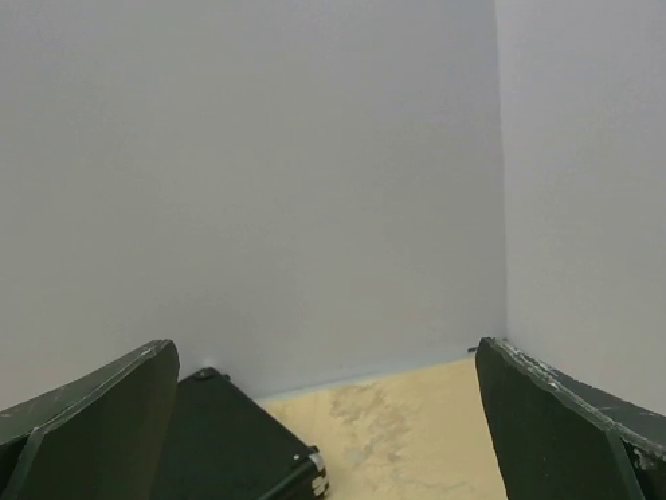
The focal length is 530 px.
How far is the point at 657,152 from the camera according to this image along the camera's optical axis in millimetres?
470

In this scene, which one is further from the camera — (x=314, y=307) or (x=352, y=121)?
(x=314, y=307)

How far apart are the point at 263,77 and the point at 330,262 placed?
0.267 m

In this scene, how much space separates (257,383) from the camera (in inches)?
32.82

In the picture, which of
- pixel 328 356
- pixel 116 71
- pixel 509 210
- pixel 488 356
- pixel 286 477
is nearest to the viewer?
pixel 488 356

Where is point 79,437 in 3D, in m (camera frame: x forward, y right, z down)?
(0.090, -0.045, 0.033)

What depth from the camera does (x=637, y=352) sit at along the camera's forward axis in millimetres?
550

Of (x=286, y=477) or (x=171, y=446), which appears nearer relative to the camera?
(x=286, y=477)

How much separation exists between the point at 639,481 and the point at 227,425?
0.664m

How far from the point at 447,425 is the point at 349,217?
0.314 m

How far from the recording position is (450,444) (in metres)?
0.665

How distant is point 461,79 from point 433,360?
1.401 ft

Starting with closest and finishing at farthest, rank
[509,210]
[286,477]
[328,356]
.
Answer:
[286,477]
[509,210]
[328,356]

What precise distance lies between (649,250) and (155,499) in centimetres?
58.6

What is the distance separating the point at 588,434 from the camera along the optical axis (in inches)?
3.29

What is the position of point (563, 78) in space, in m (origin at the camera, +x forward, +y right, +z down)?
(0.574, 0.245, -0.182)

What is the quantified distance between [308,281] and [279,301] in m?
0.053

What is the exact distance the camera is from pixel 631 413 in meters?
0.089

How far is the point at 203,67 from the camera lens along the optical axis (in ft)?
2.140

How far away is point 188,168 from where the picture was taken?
0.694 m

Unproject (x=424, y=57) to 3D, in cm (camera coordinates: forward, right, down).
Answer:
(67.3, 11.4, -23.9)

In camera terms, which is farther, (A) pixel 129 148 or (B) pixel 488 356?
(A) pixel 129 148

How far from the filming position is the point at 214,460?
62.5cm
